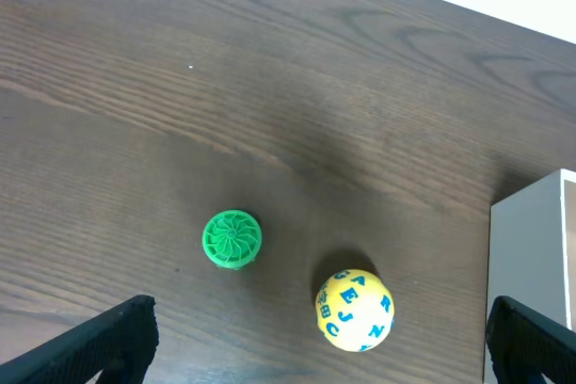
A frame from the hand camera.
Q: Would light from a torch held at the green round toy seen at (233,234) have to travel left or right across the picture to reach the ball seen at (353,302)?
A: right
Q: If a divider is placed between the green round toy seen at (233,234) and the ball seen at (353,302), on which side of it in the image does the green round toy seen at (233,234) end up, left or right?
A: left
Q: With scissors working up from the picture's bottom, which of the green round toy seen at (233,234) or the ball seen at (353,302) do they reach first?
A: the ball
